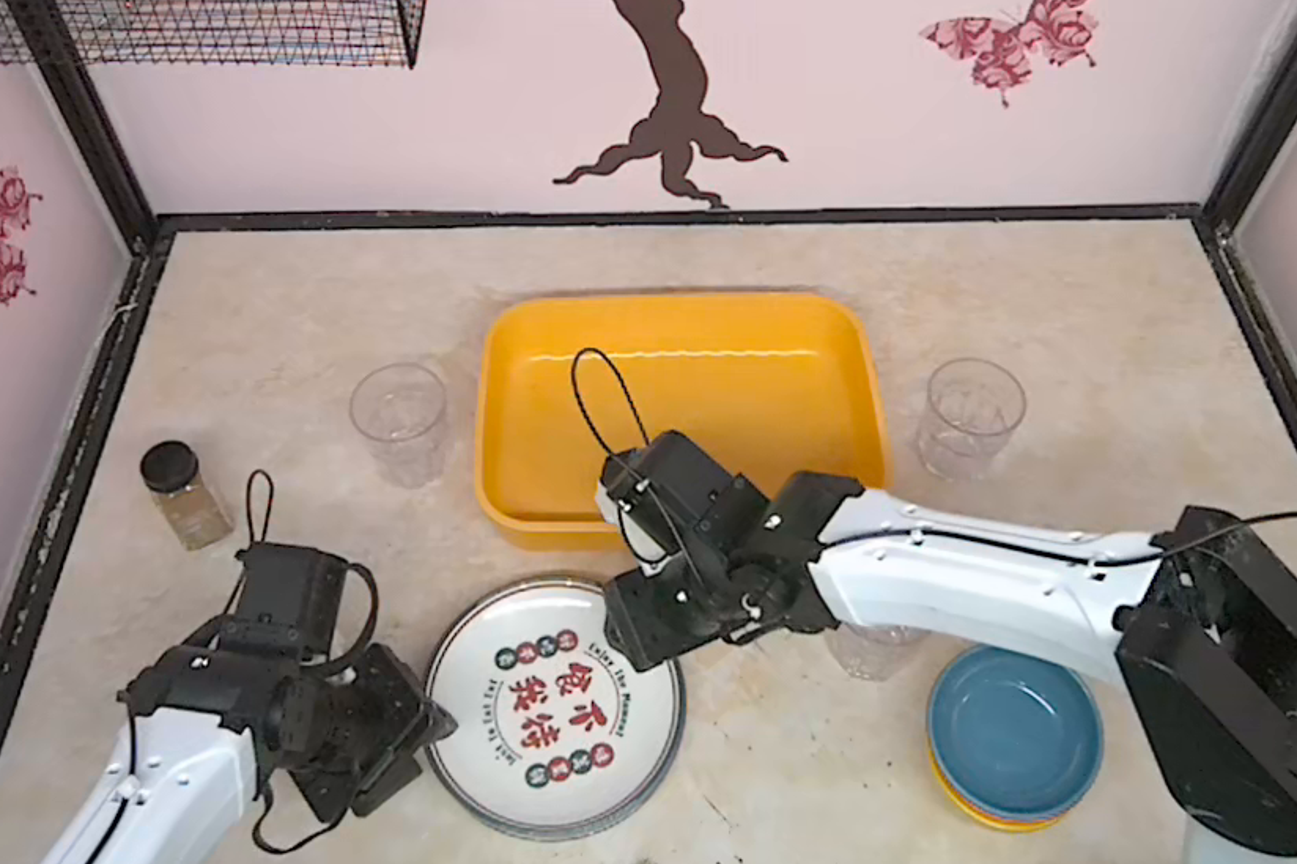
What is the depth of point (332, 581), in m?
0.715
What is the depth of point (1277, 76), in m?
1.131
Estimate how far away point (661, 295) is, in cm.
118.7
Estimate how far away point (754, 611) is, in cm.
65.6
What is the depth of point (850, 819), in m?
0.853
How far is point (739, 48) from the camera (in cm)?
113.5
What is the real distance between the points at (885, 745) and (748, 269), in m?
0.503
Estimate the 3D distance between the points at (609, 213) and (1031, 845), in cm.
73.6
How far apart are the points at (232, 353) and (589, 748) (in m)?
0.546
